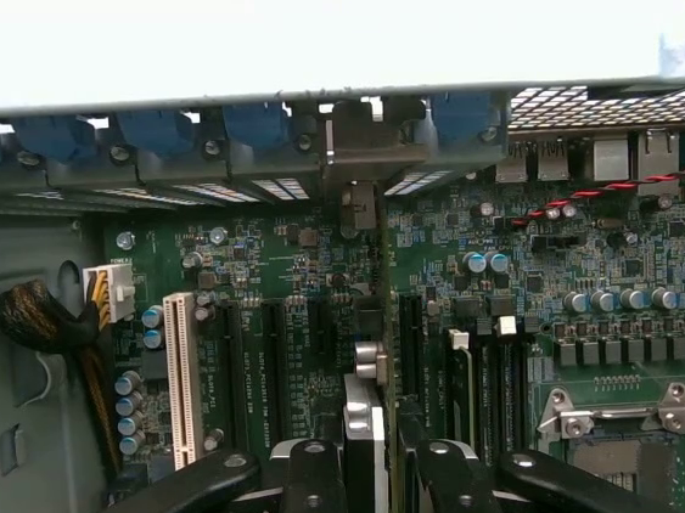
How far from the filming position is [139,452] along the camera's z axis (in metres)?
0.219

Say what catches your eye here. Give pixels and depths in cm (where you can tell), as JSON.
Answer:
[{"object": "motherboard", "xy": [280, 271], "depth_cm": 21.8}, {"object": "CPU socket", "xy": [615, 422], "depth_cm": 22.2}, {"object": "gpu", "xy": [366, 435]}]

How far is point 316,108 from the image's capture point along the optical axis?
4.10 inches

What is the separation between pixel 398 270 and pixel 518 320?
56 millimetres

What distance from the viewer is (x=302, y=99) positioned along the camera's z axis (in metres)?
0.067

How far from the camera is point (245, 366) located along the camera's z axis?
219 millimetres

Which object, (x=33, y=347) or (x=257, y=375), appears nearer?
(x=33, y=347)

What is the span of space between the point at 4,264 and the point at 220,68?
0.140m

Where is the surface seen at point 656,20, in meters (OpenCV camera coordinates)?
(0.044, -0.033, 0.066)

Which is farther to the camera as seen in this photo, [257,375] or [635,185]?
[257,375]

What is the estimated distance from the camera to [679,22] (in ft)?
0.217

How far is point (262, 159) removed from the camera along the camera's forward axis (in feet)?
0.349

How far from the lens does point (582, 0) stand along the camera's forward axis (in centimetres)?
6.5

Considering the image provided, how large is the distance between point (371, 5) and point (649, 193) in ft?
0.574

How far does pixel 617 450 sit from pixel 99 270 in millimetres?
244

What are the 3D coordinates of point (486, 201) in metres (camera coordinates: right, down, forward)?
(0.065, -0.025, 0.216)

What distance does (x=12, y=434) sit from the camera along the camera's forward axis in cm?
16.2

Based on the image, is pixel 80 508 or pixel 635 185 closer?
pixel 635 185
